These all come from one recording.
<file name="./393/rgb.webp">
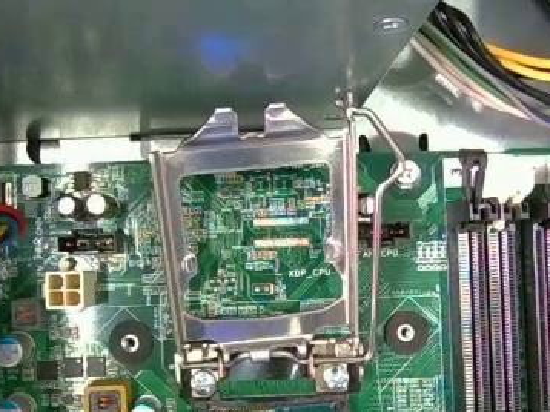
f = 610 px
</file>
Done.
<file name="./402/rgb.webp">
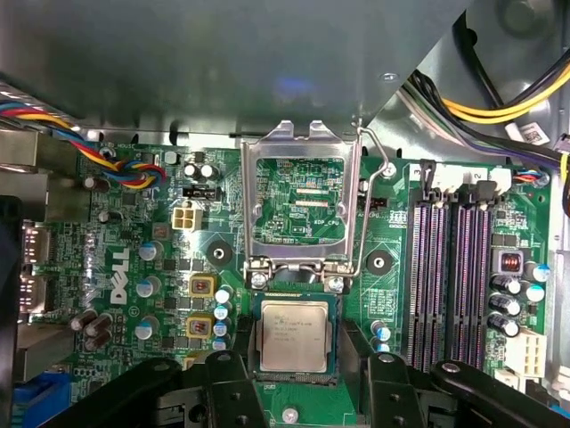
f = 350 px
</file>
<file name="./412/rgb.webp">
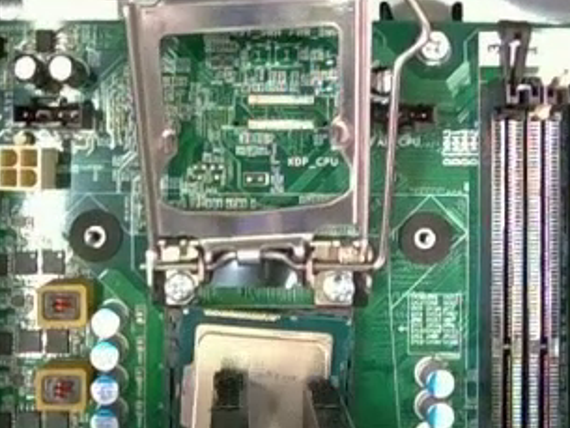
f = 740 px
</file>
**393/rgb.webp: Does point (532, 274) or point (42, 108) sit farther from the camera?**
Point (532, 274), by depth.

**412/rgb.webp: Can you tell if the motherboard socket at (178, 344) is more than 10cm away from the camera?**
yep

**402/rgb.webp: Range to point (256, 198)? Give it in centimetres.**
Depth: 15.1cm.

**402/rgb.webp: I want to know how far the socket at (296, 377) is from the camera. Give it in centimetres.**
Around 16.3cm.

